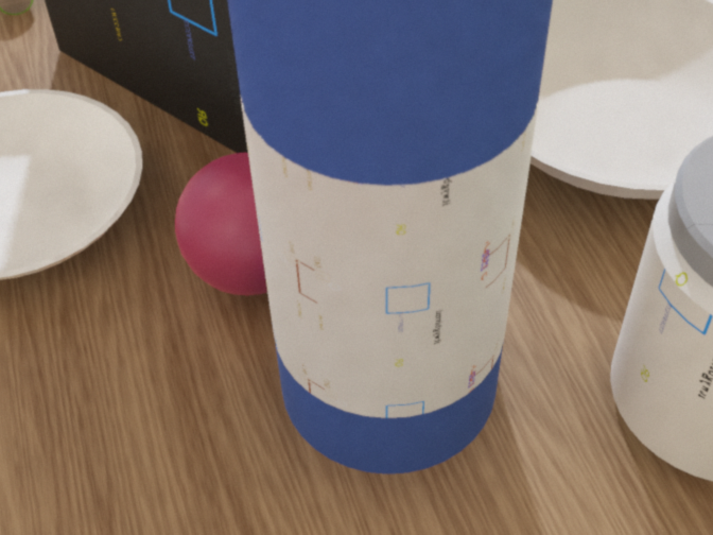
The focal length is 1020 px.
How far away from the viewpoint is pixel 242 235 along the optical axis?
406 mm

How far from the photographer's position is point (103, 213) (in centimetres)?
47.2

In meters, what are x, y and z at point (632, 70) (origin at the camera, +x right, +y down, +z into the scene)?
(0.146, -0.104, 0.537)

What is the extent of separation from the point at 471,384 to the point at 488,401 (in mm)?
32

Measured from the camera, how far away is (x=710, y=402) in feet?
1.14

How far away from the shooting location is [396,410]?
1.171ft

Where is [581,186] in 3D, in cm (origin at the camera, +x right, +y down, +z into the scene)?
(10.0, -3.6, 45.3)

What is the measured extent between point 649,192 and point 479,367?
0.13 meters

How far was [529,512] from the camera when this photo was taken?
37.9 cm

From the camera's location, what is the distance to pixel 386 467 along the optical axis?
15.23 inches

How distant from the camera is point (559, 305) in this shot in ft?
1.45

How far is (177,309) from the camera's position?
1.462 feet

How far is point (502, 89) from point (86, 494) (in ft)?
0.76

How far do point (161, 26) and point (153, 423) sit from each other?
0.19 meters

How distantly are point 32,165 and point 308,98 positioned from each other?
0.28 meters

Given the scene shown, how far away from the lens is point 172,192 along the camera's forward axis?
0.49 m

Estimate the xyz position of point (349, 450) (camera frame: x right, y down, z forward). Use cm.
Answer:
(-0.3, 6.9, 38.3)
